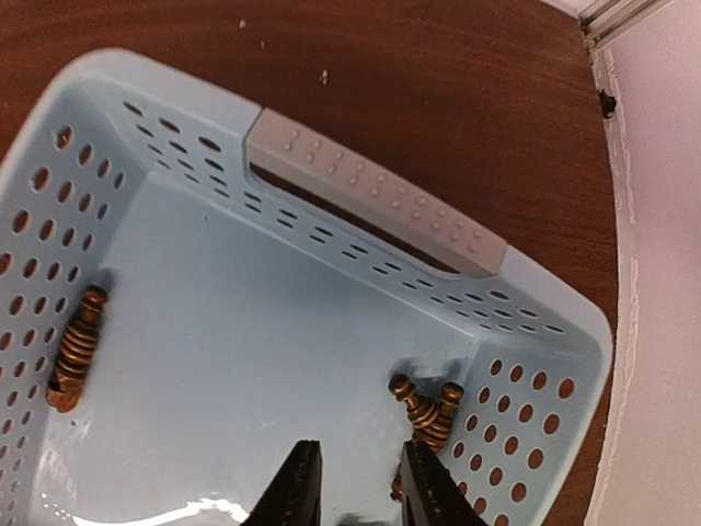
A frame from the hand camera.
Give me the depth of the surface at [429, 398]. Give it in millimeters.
170 mm.
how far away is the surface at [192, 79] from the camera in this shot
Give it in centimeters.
8.6 cm.
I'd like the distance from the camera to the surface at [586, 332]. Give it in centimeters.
11.0 cm.
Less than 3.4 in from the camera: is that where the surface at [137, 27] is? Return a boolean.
False
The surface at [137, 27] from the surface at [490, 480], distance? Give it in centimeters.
29.2 cm.
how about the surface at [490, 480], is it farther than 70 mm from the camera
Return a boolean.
True
